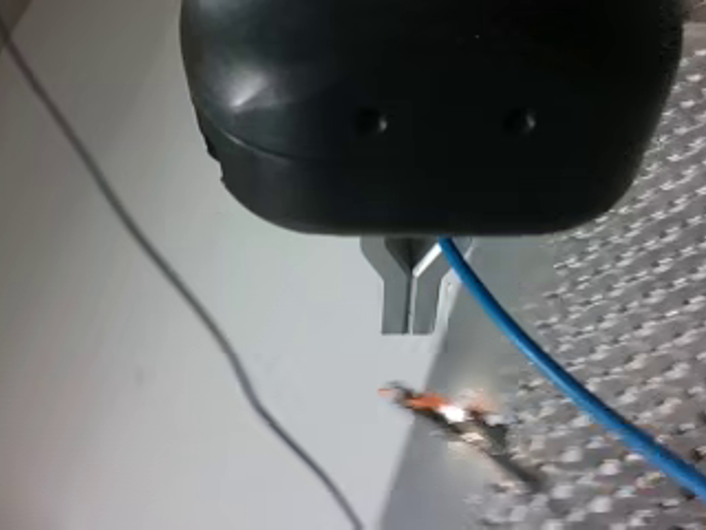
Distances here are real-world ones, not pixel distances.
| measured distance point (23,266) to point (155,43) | 26.3 cm |
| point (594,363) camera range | 37.6 cm |
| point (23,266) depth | 63.6 cm |
